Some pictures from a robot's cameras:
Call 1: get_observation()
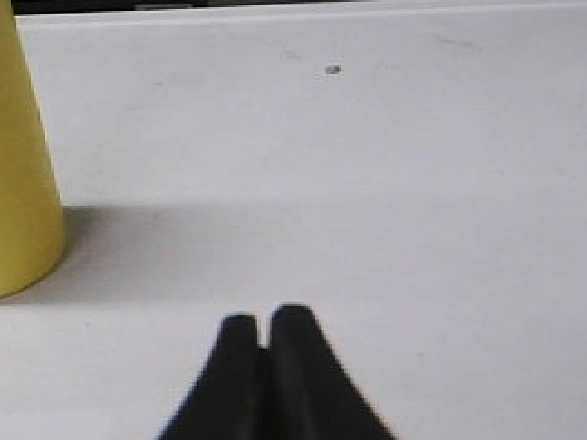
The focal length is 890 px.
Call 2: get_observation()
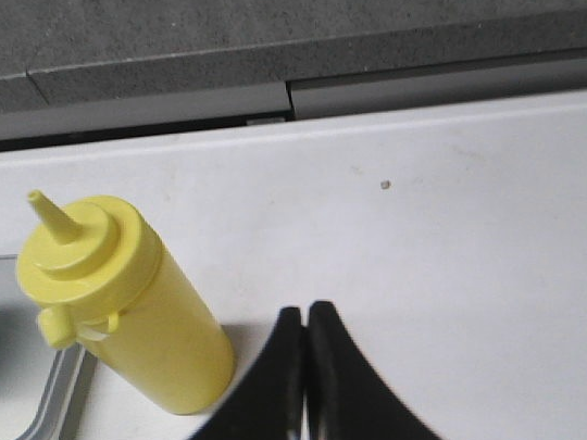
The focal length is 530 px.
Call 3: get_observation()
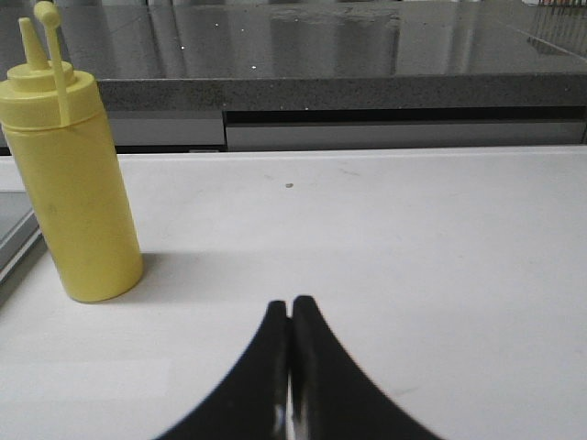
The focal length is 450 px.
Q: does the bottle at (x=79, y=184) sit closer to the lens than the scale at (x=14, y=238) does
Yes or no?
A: Yes.
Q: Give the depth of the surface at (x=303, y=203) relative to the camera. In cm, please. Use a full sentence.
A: Seen from the camera, the surface at (x=303, y=203) lies at a depth of 47.4 cm.
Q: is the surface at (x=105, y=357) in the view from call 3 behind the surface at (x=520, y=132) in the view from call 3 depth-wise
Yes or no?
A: No.
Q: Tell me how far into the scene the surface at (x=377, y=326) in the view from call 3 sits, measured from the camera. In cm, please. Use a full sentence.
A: The image puts the surface at (x=377, y=326) in the view from call 3 at a depth of 32.5 cm.
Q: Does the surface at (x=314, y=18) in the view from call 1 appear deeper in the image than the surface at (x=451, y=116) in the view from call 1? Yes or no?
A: Yes.
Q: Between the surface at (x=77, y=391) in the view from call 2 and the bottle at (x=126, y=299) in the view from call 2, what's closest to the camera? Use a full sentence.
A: Of the surface at (x=77, y=391) in the view from call 2 and the bottle at (x=126, y=299) in the view from call 2, nearest the camera position is the bottle at (x=126, y=299) in the view from call 2.
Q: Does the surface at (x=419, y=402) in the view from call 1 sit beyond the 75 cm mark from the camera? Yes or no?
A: No.
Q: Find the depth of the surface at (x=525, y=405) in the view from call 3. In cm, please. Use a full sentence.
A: The depth at the surface at (x=525, y=405) in the view from call 3 is 27.0 cm.
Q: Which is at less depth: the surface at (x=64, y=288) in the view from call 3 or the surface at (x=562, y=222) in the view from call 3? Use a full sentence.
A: When the surface at (x=64, y=288) in the view from call 3 and the surface at (x=562, y=222) in the view from call 3 are compared by distance to the camera, the closer is the surface at (x=64, y=288) in the view from call 3.
